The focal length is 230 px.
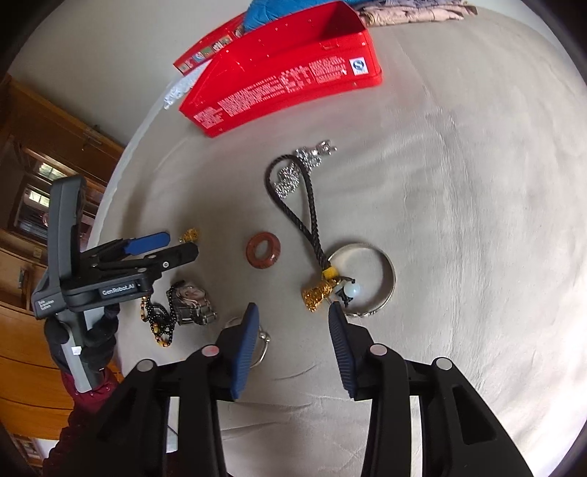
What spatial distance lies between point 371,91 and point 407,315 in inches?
8.40

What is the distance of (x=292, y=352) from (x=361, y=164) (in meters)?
0.151

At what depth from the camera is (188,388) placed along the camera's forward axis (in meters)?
0.053

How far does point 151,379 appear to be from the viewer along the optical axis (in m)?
0.053

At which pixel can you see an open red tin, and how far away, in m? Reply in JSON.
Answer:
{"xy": [286, 73], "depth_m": 0.181}

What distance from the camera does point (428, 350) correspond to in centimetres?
10.9

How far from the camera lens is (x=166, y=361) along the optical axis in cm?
20.1

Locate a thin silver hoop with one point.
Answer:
[262,348]

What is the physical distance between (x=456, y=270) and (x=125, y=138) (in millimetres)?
1801

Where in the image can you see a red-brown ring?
[263, 252]

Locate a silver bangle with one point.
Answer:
(388, 271)

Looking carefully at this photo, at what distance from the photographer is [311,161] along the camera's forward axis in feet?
0.607

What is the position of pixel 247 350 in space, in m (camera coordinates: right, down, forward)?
(-0.018, 0.040, 0.081)

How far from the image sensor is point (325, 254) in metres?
0.157

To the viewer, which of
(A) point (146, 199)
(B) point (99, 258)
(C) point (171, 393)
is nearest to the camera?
(C) point (171, 393)

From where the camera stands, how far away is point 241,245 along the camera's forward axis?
0.632ft

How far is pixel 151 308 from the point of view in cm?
23.0

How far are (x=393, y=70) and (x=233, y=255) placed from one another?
0.269 meters

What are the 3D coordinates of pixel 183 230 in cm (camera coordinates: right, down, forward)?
(-12.7, -2.3, 24.0)

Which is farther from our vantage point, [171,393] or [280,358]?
[280,358]

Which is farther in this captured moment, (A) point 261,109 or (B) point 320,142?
(A) point 261,109
